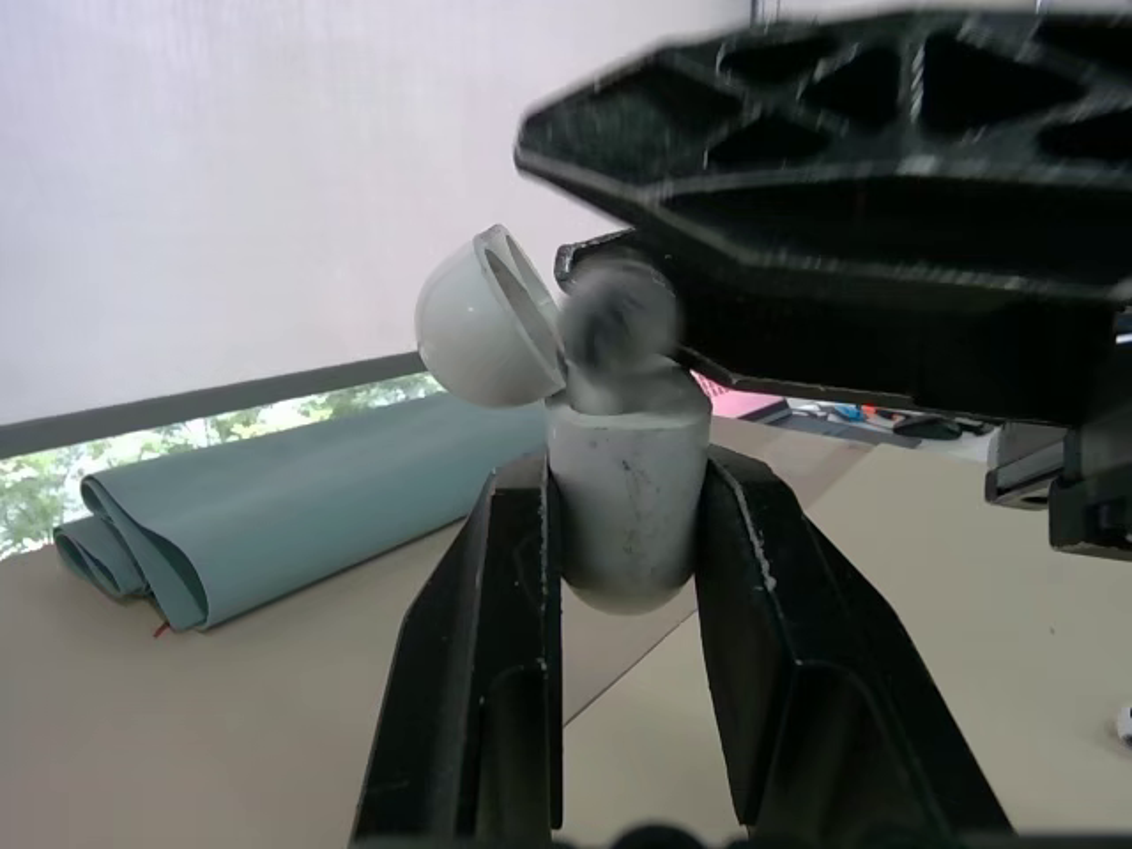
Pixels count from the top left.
### Estimate the true distance between the white earbud case and the round lid.
2.8 cm

### How wide does the hand have to open to take the round lid?
1.7 cm

### Guess how far the white earbud case is from the lens.
8.0 cm

